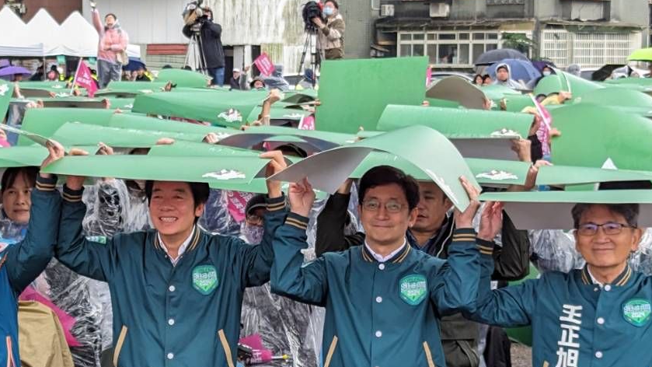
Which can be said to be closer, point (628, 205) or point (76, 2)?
point (628, 205)

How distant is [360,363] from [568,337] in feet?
2.37

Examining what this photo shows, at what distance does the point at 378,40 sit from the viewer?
6881cm

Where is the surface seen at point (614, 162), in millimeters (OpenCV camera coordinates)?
(1188, -88, 6220)

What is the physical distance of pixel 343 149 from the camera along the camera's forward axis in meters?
4.86

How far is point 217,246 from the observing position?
5572mm

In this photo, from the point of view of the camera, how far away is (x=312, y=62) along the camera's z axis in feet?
65.1

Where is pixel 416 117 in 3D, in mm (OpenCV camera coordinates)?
(432, -317, 7107)

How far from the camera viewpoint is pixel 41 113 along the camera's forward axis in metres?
8.23

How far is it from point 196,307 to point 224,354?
0.67 ft

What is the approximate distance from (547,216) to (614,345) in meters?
0.57

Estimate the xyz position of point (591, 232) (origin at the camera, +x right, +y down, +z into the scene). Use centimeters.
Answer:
(91, 17, 517)

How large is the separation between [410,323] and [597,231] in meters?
0.72

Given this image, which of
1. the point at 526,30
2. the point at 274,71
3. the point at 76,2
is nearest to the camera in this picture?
the point at 274,71

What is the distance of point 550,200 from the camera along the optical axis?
4.78 m

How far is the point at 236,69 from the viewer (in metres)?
45.5

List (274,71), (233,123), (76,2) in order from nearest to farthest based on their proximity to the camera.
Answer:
(233,123), (274,71), (76,2)

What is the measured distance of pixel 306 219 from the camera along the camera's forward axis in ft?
17.5

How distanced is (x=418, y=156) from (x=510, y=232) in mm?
1232

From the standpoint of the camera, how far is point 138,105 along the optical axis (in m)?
9.72

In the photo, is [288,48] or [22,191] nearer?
[22,191]

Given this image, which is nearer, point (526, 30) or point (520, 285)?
point (520, 285)

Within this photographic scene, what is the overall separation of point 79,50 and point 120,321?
74.4 ft
